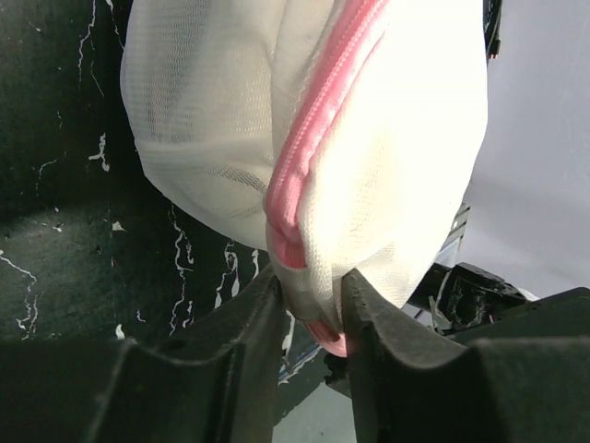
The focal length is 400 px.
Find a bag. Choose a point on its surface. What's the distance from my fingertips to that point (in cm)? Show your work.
Where the fingertips would meet: at (312, 273), depth ≈ 14.9 cm
Bag: at (304, 103), depth ≈ 10.2 cm
Ahead = object depth − fingertip depth = 10.2 − 14.9 = -4.7 cm
Right of the fingertips ≈ -0.1 cm
Down from the fingertips ≈ -4.9 cm
Total distance = √(ahead² + right² + down²) = √((-4.7)² + (-0.1)² + (-4.9)²) = 6.8 cm
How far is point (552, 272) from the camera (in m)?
0.68
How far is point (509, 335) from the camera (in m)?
0.18
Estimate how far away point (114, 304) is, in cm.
19.4
